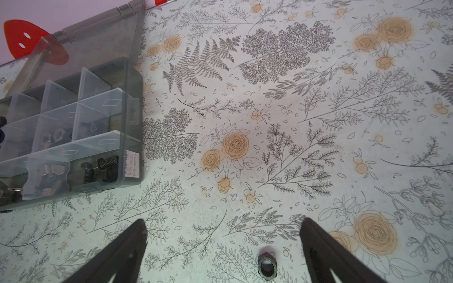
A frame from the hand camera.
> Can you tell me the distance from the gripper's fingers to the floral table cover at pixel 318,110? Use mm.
203 millimetres
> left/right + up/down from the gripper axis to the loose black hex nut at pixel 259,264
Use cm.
right 4.1 centimetres, down 11.1 centimetres
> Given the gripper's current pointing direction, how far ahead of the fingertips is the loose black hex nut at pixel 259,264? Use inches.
1.4 inches
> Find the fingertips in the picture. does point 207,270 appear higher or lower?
lower
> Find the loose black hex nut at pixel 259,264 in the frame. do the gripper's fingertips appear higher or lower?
higher
